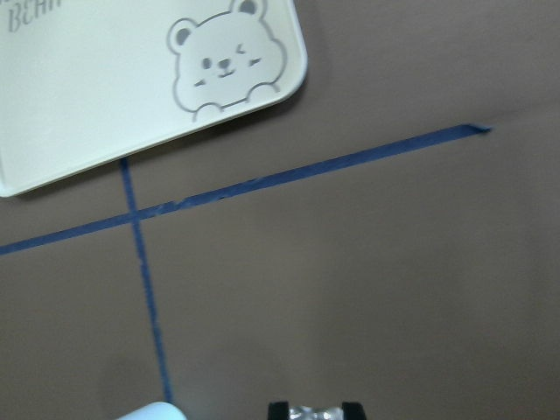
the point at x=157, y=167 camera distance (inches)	15
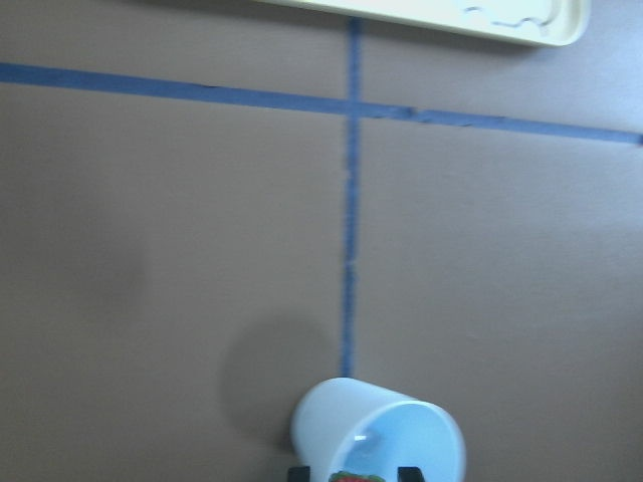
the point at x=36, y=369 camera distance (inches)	9
